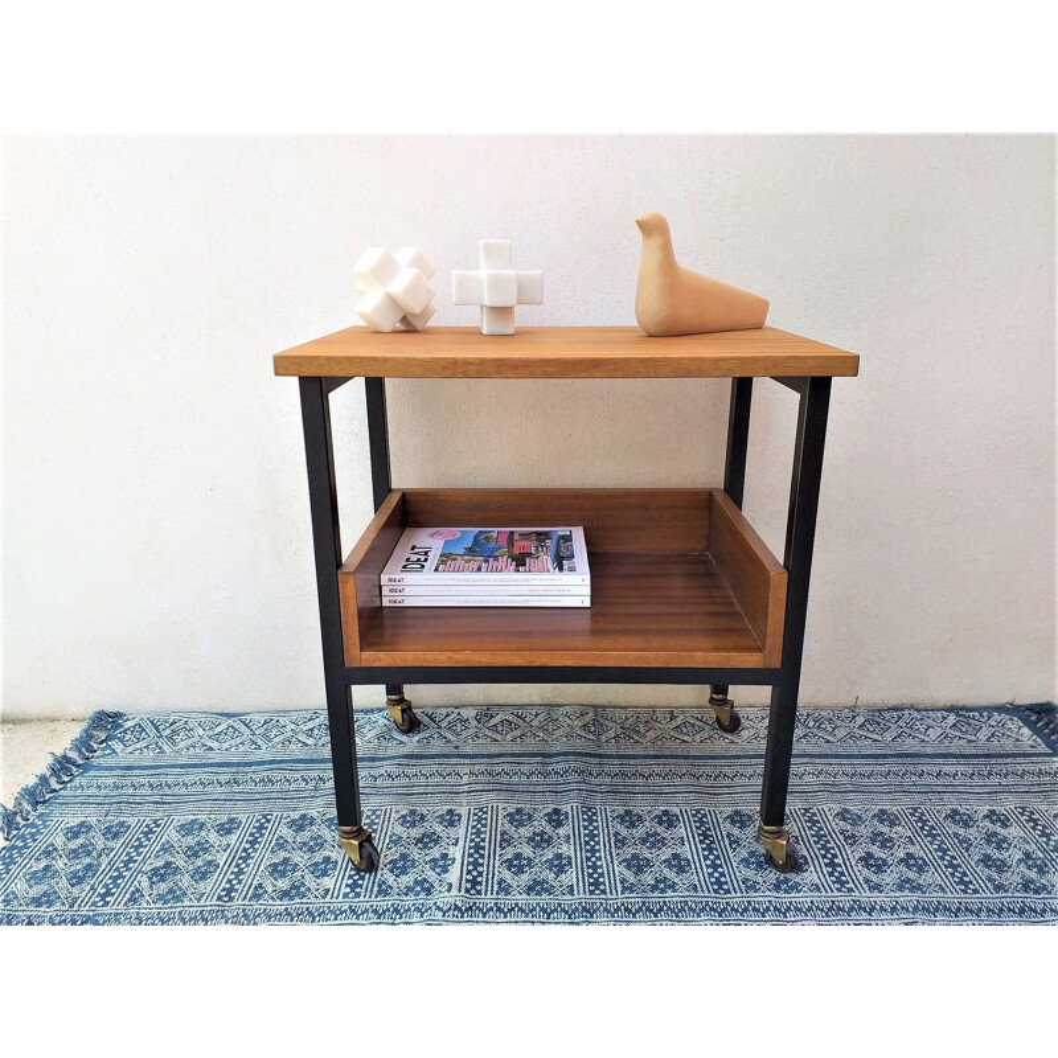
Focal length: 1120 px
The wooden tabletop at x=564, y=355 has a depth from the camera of 1.40 m.
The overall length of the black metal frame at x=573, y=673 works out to 0.66 m.
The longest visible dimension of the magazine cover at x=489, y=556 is 0.30 m.
